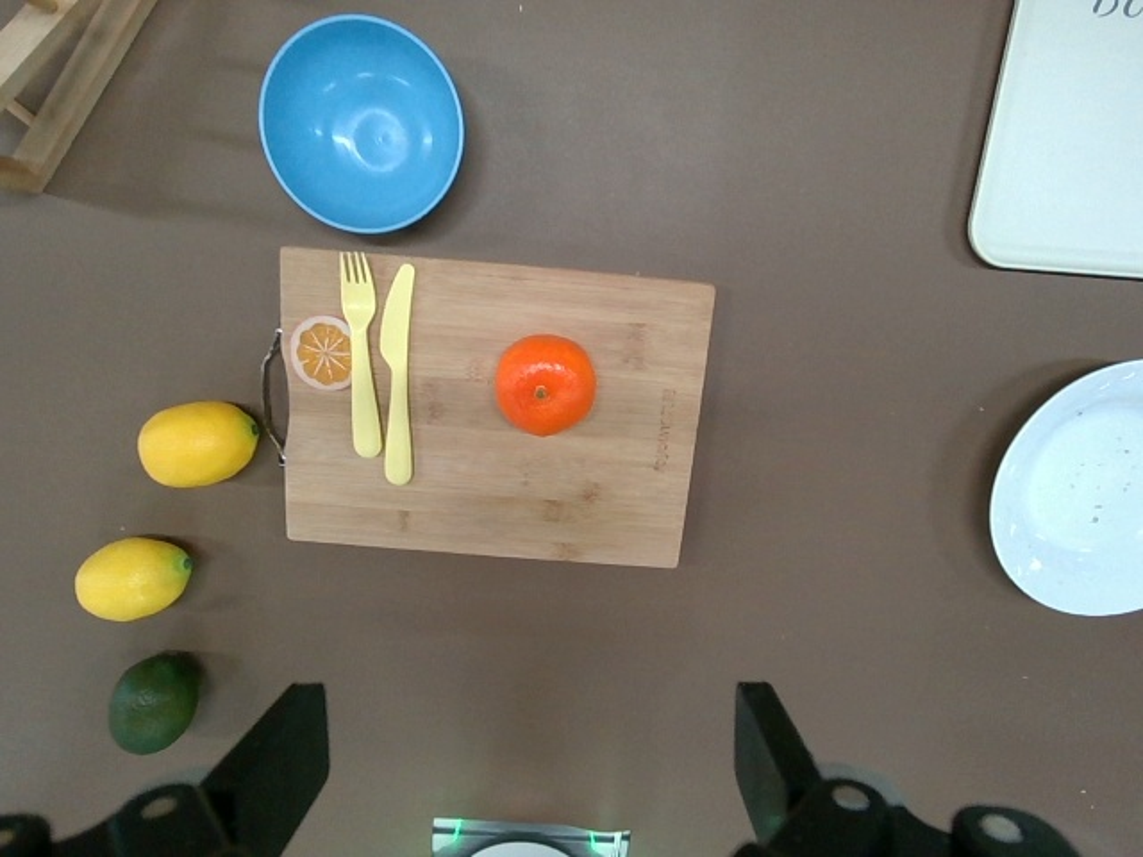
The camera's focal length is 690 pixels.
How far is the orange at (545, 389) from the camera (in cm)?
49.7
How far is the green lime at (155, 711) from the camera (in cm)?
56.8
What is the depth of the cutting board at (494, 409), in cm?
54.6
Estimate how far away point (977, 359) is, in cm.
56.2
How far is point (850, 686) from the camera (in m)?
0.637
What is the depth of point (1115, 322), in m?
0.557
